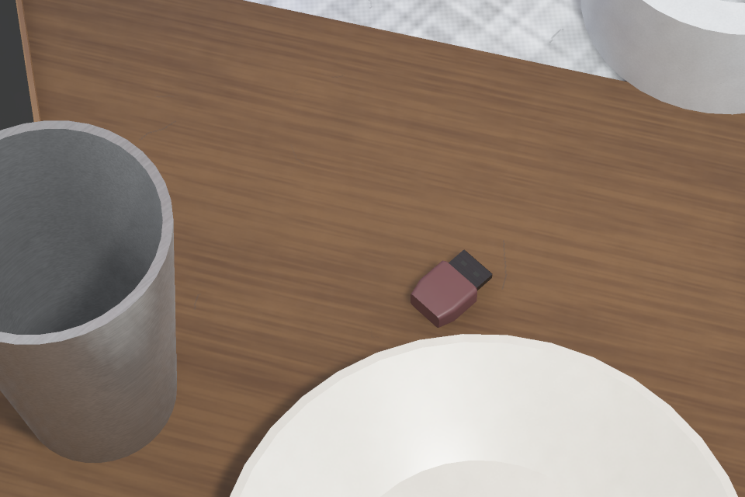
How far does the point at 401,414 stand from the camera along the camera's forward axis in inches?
21.34

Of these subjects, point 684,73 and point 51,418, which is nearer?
point 51,418

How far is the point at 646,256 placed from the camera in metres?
0.587

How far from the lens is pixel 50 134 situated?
48.8cm

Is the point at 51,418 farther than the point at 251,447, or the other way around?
the point at 251,447

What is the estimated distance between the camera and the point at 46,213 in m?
0.516

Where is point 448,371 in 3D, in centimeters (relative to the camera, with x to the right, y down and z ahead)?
(2.5, 4.1, 54.3)

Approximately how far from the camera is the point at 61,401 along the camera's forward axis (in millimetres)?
492

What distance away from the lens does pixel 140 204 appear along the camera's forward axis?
498 millimetres

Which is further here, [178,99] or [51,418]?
[178,99]

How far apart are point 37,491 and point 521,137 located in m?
0.217

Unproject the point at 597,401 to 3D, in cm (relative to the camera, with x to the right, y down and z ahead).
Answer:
(7.4, 5.0, 53.8)

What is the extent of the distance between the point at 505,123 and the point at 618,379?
124 millimetres

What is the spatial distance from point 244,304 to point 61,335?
0.134 m

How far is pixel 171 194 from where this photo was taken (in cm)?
60.2

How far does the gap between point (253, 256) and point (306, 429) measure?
3.24 inches

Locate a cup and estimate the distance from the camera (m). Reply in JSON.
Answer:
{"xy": [74, 272], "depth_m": 0.543}

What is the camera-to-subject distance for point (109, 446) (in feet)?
1.756
